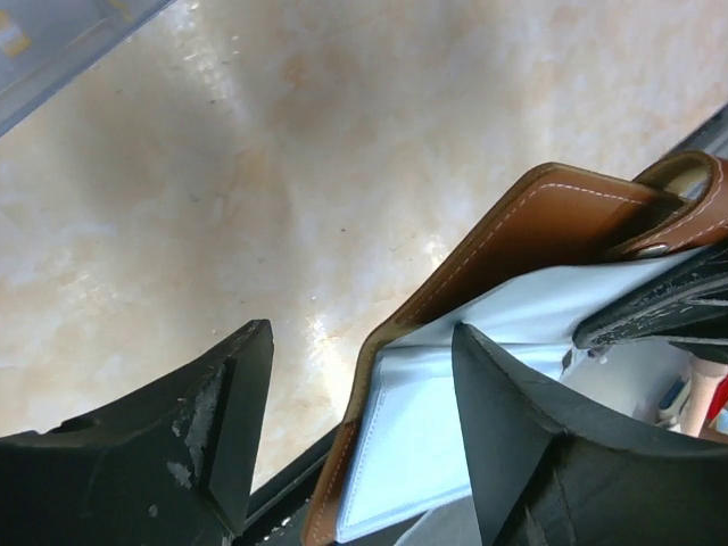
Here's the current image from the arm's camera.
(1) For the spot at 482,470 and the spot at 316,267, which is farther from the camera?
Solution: The spot at 316,267.
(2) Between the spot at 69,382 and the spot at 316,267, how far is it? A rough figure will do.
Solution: I'd say 13 cm.
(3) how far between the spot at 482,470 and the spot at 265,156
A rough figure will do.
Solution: Somewhere around 17 cm.
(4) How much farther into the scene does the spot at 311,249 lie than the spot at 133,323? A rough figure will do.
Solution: I'd say 5 cm.
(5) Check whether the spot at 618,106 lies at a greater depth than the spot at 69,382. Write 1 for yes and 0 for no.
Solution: 1
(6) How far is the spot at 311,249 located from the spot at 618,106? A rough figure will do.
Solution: roughly 30 cm
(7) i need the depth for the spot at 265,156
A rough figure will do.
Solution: Roughly 23 cm from the viewpoint.
